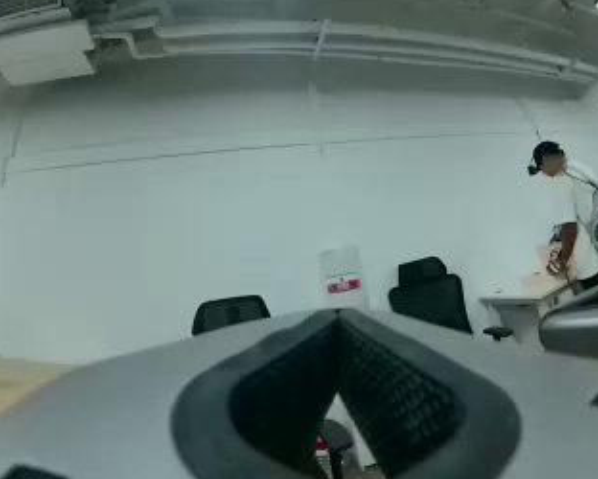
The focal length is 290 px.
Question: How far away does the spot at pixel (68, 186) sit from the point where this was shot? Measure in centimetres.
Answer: Maybe 175.4 cm.

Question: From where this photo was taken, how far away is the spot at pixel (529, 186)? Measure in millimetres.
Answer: Its depth is about 2156 mm.

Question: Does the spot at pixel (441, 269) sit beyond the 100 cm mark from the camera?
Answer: Yes

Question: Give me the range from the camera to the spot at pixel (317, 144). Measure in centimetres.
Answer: That's 199.7 cm.

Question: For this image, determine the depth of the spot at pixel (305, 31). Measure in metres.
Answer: Depth: 1.541 m.

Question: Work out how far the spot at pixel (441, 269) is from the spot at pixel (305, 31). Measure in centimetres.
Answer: approx 179.8 cm

